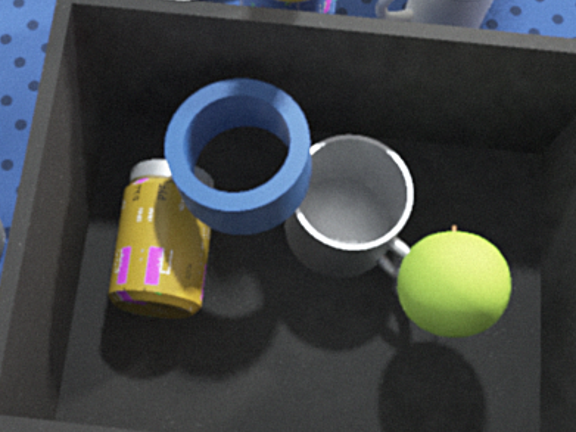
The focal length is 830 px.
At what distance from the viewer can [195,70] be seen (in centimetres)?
64.4

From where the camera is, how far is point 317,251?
0.639 m

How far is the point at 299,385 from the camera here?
660mm

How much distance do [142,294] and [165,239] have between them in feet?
0.145

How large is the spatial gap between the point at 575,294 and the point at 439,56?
199 millimetres

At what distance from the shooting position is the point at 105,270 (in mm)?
681

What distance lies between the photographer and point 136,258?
614 millimetres

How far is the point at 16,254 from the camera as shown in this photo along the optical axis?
0.510 meters

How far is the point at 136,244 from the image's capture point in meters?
0.619

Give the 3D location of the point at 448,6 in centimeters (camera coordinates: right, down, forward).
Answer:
(13.2, -17.2, 70.2)

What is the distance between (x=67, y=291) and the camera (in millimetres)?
638

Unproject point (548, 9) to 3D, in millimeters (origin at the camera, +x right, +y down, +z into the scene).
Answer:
(238, -189, 785)

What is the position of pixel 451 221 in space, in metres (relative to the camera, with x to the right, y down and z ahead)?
(0.137, 0.005, 0.711)

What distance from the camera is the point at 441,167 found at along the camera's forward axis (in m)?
0.726
